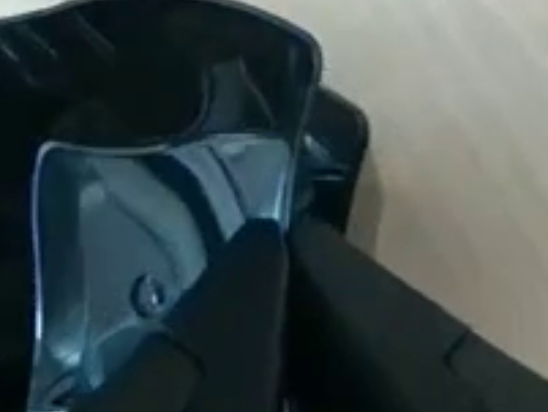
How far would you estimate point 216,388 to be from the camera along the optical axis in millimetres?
66

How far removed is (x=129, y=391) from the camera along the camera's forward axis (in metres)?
0.066

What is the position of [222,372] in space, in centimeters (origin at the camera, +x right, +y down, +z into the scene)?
(-0.4, 1.3, 6.9)

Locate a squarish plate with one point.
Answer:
(44, 200)

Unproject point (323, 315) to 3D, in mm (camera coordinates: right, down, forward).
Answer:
(4, 10, 86)

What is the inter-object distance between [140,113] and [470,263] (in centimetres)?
6.4

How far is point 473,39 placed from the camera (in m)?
0.155

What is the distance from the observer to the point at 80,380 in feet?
0.389

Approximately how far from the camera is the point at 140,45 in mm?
124

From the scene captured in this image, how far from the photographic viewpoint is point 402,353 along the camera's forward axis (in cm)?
7.4

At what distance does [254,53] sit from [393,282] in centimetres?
4.6

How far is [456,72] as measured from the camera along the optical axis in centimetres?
15.7

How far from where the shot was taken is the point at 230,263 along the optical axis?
3.61 inches

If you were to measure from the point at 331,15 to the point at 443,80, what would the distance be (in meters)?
0.030
